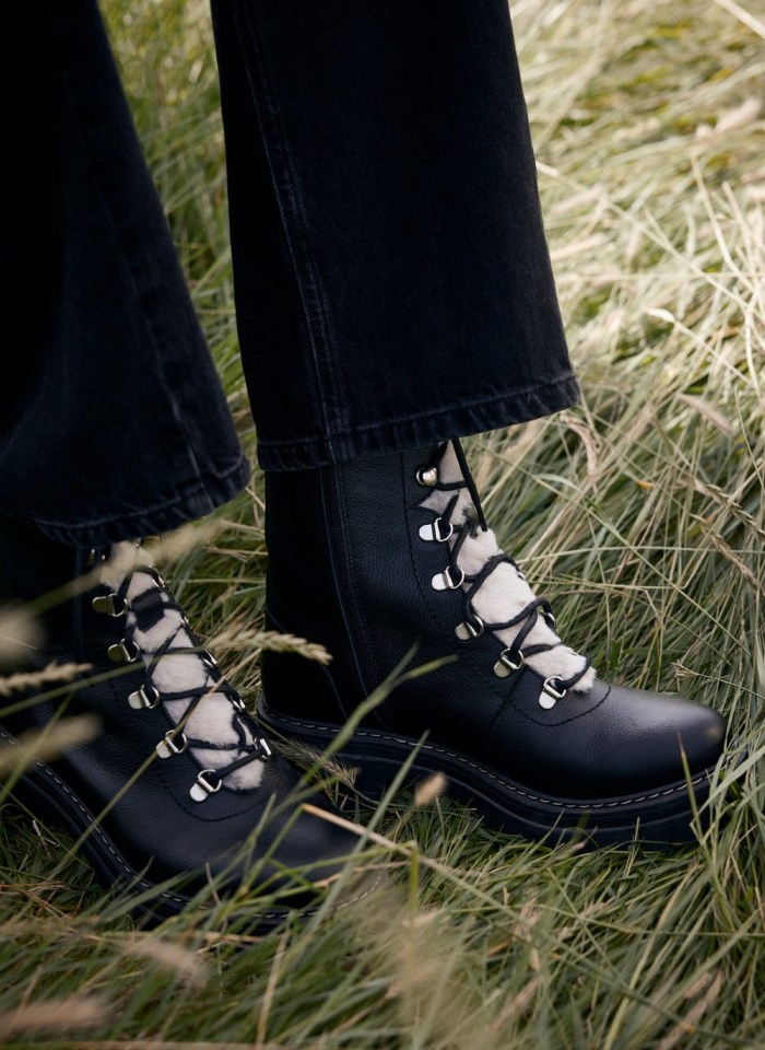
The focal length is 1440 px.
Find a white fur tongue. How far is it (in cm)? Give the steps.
Location: (503, 585)
Opposite edges: (439, 463), (581, 690)
Apparent span = √((581 − 439)² + (690 − 463)²) = 268 px
Actual span ≈ 16.6 cm
Depth = focal length × actual span / apparent span = 1440 × 16.6 / 268 = 89.2 cm
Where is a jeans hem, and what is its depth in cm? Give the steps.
Location: (422, 429)
Opposite edges: (260, 464), (577, 394)
Apparent span = √((577 − 260)² + (464 − 394)²) = 325 px
Actual span ≈ 18.9 cm
Depth = focal length × actual span / apparent span = 1440 × 18.9 / 325 = 83.7 cm
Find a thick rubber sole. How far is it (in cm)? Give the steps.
Location: (513, 796)
Opposite edges: (260, 721), (703, 829)
Apparent span = √((703 − 260)² + (829 − 721)²) = 456 px
Actual span ≈ 28.0 cm
Depth = focal length × actual span / apparent span = 1440 × 28.0 / 456 = 88.4 cm
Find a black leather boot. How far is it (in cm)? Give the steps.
Location: (492, 673)
Opposite edges: (269, 505), (689, 837)
Apparent span = √((689 − 269)² + (837 − 505)²) = 535 px
Actual span ≈ 32.8 cm
Depth = focal length × actual span / apparent span = 1440 × 32.8 / 535 = 88.3 cm
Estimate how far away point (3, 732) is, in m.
0.877
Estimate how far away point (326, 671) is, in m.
0.902
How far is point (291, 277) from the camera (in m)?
0.811
